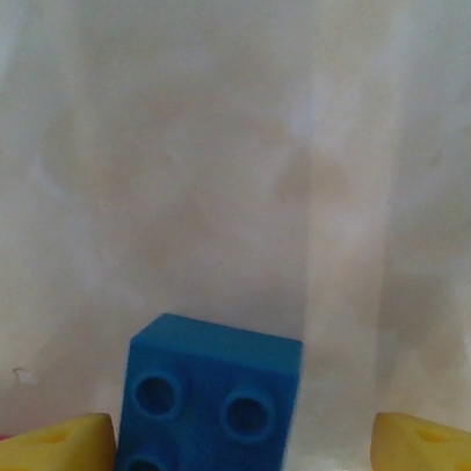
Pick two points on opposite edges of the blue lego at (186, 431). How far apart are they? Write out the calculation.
True size ≈ 3.0 cm
Edges: (121, 423), (284, 444)
Size in pixels = √((284 - 121)² + (444 - 423)²) = 164 px
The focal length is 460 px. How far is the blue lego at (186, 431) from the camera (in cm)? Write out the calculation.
Distance = focal length · true size / size in pixels = 460 · 3.0 / 164 = 8.4 cm
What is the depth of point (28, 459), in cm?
7.1
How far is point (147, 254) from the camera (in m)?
0.099
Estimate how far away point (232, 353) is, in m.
0.084
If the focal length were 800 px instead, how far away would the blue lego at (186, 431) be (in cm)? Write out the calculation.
Distance = focal length · true size / size in pixels = 800 · 3.0 / 164 = 14.6 cm
